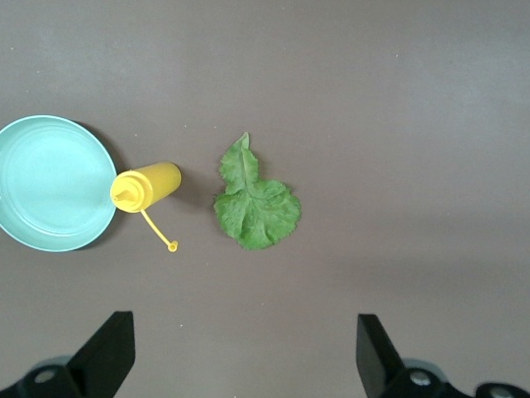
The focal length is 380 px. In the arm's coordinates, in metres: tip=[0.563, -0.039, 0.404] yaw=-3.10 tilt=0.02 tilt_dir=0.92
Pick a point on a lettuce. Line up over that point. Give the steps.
Lettuce: pixel (255, 204)
Going straight down, the gripper lands at: (267, 189)
Gap right in the picture ≈ -0.018 m
Gap up in the picture ≈ -0.021 m
Picture right, in the arm's axes = (cos(yaw), sin(yaw)) = (cos(-3.10), sin(-3.10)) = (-0.999, -0.042)
Picture up, in the arm's axes = (-sin(yaw), cos(yaw)) = (0.042, -0.999)
Move = gap right · picture right + gap up · picture up = -0.018 · (-0.999, -0.042) + (-0.021) · (0.042, -0.999) = (0.017, 0.022) m
New position = tip + move = (0.563, -0.039) + (0.017, 0.022) = (0.580, -0.017) m
Length of the move = √(0.017² + 0.022²) = 0.028 m
Already lined up (within 0.02 m)? 0.028 ≥ 0.02, so no
